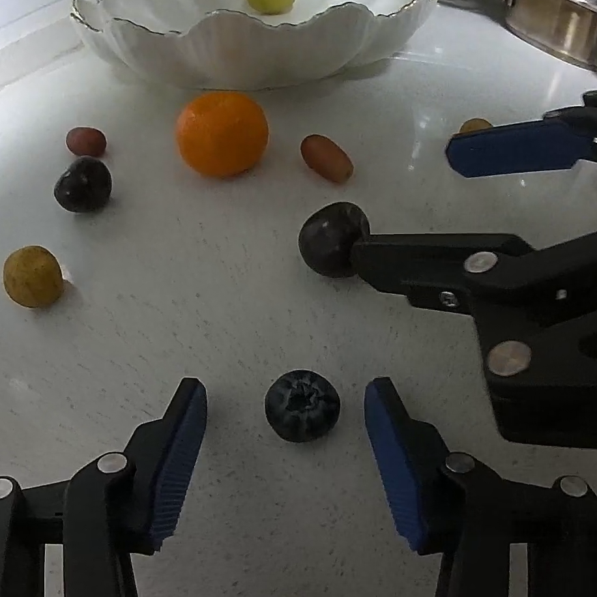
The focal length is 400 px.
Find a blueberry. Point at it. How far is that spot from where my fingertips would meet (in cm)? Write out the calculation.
Where the fingertips would meet: pixel (284, 388), depth ~ 13.1 cm
Blueberry: pixel (302, 404), depth ~ 11.3 cm
Forward = object depth - fingertip depth = 11.3 - 13.1 = -1.8 cm
Right of the fingertips ~ 0.5 cm
Down from the fingertips ~ 0.0 cm
Total distance = sqrt(forward**2 + right**2 + down**2) = sqrt((-1.8)**2 + 0.5**2 + 0.0**2) = 1.9 cm
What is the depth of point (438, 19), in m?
0.362
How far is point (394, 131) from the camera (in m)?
0.214
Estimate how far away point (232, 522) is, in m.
0.104
